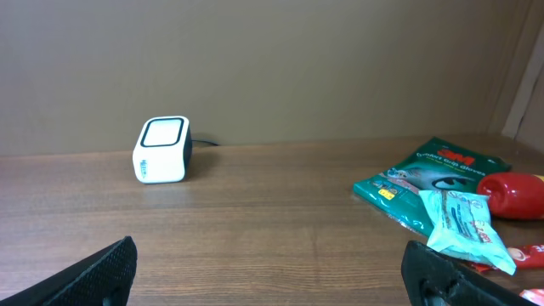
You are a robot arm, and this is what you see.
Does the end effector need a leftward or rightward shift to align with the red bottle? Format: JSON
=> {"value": "right"}
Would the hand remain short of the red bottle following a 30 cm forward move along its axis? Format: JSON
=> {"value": false}
